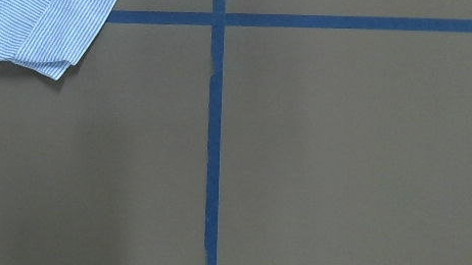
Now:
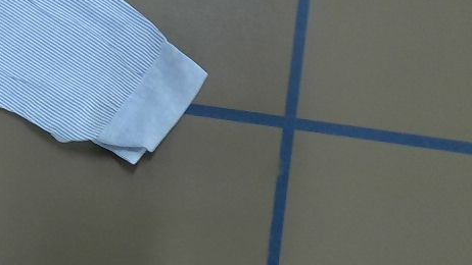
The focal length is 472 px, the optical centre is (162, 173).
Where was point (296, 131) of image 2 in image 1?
[227, 28]
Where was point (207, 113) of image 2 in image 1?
[132, 19]
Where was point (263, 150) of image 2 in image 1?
[192, 51]
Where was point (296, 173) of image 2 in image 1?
[230, 71]
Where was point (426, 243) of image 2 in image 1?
[372, 128]
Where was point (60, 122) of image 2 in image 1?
out of view
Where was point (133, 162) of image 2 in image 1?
[56, 78]
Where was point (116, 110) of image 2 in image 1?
[33, 25]
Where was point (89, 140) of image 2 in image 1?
[7, 60]
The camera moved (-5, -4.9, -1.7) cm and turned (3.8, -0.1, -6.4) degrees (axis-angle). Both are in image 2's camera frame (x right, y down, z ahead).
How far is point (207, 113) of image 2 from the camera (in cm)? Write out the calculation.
In image 1: (132, 19)
Lens distortion: small
Corrected for the turn = (132, 19) rotated by (-3.8, 0.1, 6.4) degrees = (149, 51)
Shift in y = 51 - 113 = -62 px
Pixels from centre = 51 - 173 = -122 px
Depth = (focal length · move down - pixels from centre · move ahead) / shift = (472 · (-4.9) - (-122) · (-1.7)) / (-62) = (-2312.8 - 207.4) / (-62) = -2520.2 / (-62) = 40.6 cm
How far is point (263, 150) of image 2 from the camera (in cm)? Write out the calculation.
In image 1: (192, 51)
Lens distortion: small
Corrected for the turn = (192, 51) rotated by (-3.8, 0.1, 6.4) degrees = (204, 88)
Shift in y = 88 - 150 = -62 px
Pixels from centre = 88 - 173 = -85 px
Depth = (focal length · move down - pixels from centre · move ahead) / shift = (472 · (-4.9) - (-85) · (-1.7)) / (-62) = (-2312.8 - 144.5) / (-62) = -2457.3 / (-62) = 39.6 cm
